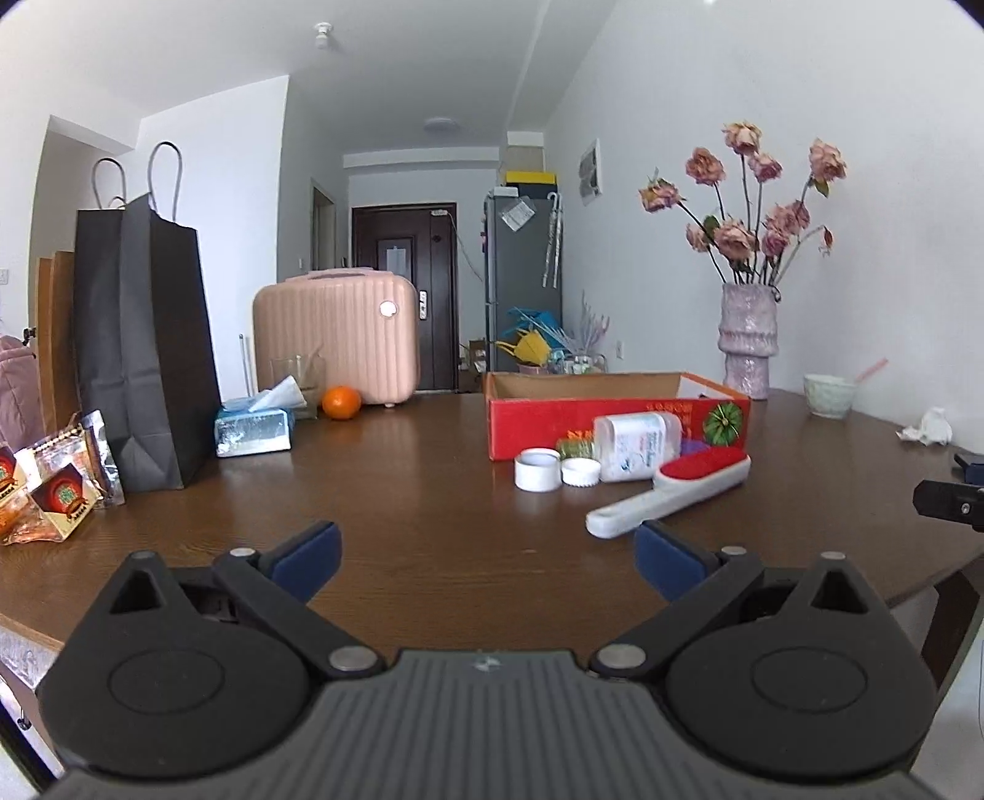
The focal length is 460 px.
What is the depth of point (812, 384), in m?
0.667
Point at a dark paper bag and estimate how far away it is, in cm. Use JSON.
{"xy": [145, 359], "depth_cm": 37.2}
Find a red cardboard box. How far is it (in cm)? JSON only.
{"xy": [531, 409], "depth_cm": 48.9}
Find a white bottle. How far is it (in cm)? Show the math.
Location: (633, 445)
Edge pixels: (636, 413), (642, 479)
Apparent size = √((642 - 636)² + (479 - 413)²) = 66 px
Real size ≈ 6.5 cm
Distance = focal length · real size / apparent size = 460 · 6.5 / 66 = 45.3 cm
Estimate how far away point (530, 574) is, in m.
0.283
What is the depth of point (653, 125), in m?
1.505
